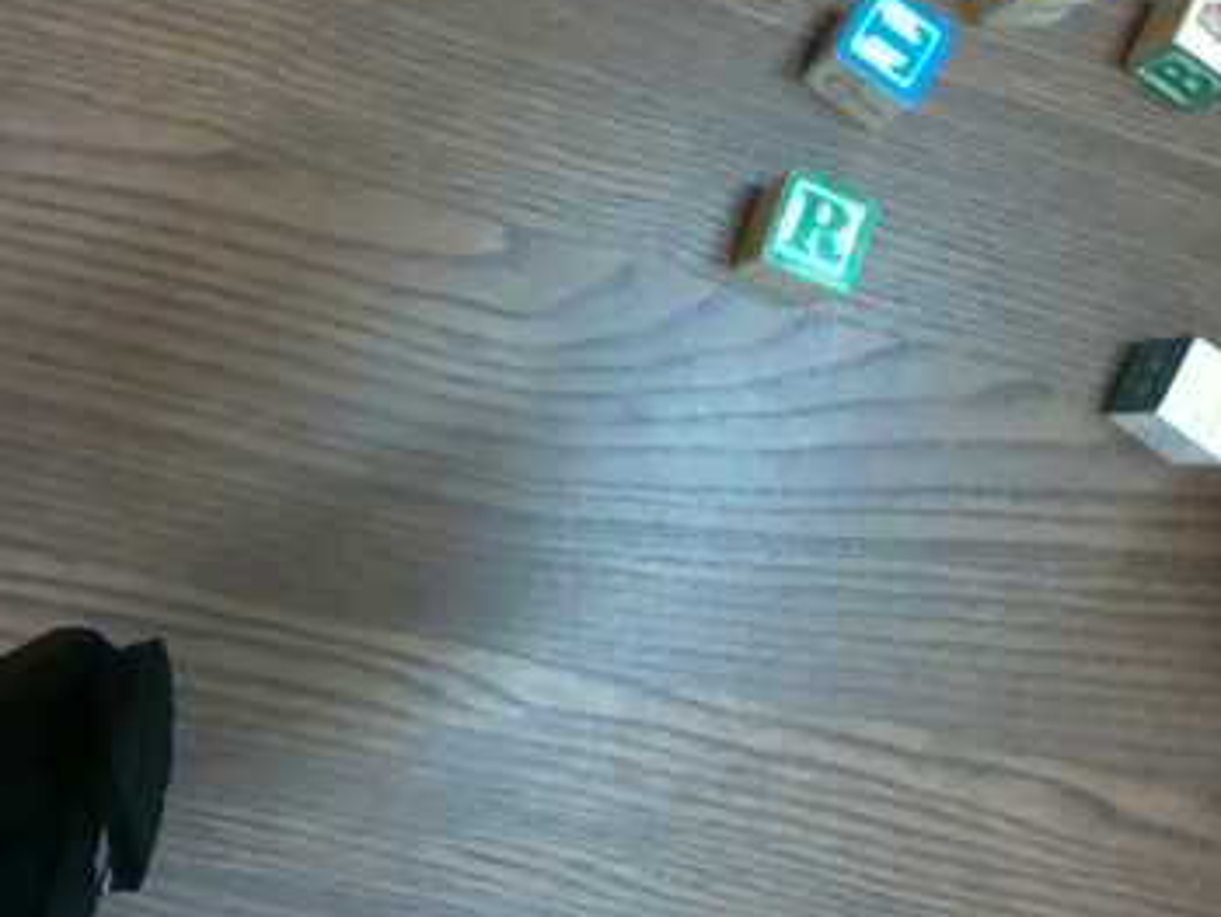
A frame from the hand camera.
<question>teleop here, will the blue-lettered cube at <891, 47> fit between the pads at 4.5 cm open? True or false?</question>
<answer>True.</answer>
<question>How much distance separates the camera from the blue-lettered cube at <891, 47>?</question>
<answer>Approximately 34.5 cm.</answer>
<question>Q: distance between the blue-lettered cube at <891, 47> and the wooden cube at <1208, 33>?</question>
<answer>Approximately 11.4 cm.</answer>
